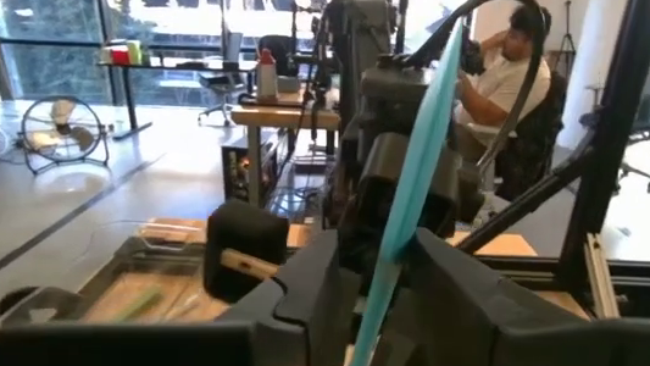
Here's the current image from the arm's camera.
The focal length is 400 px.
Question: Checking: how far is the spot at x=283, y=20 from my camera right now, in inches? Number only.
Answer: 161.3

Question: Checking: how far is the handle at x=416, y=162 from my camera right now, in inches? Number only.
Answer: 3.7

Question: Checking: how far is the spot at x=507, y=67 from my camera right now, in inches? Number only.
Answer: 76.0

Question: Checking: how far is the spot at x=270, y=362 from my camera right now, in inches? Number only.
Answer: 1.5

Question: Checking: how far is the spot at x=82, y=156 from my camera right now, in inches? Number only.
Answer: 138.0

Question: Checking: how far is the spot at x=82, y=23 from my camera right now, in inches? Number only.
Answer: 166.0

